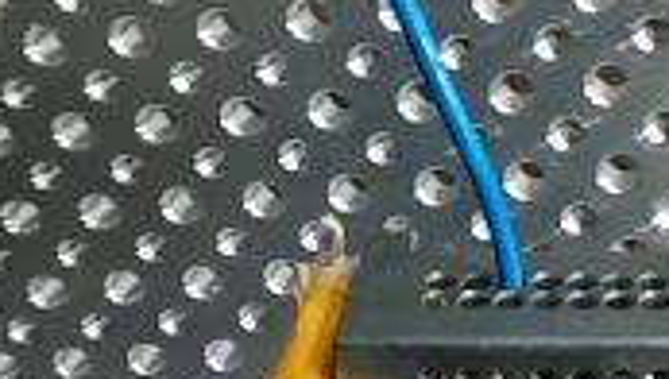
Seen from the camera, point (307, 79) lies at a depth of 25.0cm.
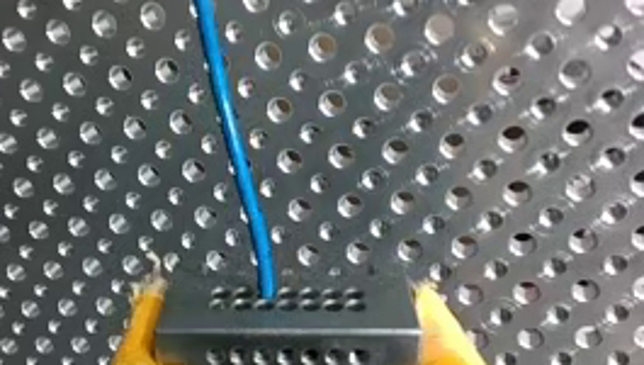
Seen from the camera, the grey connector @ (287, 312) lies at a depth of 11.6cm.
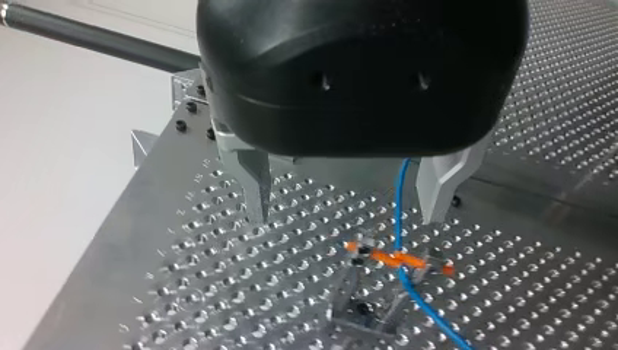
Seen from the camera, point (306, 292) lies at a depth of 32.7cm.
